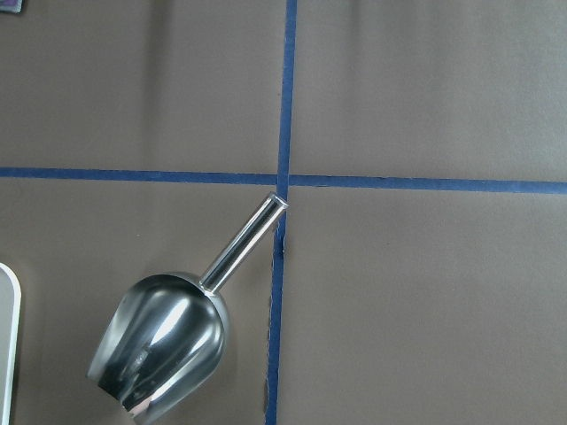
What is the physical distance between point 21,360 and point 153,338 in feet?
0.505

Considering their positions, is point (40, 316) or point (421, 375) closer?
point (421, 375)

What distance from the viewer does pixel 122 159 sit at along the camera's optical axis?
0.391 m

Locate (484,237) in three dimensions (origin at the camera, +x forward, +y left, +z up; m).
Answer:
(0.352, -0.172, -0.023)

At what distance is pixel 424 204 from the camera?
359 mm

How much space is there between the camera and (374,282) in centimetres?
35.9

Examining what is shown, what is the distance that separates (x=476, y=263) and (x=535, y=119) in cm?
13.5

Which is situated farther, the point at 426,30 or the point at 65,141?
the point at 65,141

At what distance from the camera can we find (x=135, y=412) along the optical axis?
1.146ft

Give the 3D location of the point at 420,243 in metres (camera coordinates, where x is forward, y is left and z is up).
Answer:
(0.357, -0.118, -0.029)

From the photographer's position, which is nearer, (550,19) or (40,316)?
(550,19)

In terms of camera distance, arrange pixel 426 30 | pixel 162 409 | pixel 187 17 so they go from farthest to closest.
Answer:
1. pixel 187 17
2. pixel 426 30
3. pixel 162 409

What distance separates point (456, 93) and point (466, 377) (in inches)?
9.68

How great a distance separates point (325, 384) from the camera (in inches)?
14.04

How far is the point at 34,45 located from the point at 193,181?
0.717 ft

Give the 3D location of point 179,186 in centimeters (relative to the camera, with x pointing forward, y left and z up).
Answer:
(38.4, 9.9, 2.3)

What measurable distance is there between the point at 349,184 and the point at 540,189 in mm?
162

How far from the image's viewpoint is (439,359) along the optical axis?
0.349 meters

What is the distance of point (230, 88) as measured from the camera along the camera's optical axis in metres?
0.385

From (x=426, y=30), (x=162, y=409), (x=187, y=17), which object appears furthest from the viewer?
(x=187, y=17)

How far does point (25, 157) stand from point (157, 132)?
13.6 cm

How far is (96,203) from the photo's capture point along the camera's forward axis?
39.1 cm

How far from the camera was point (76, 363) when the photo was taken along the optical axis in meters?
0.381
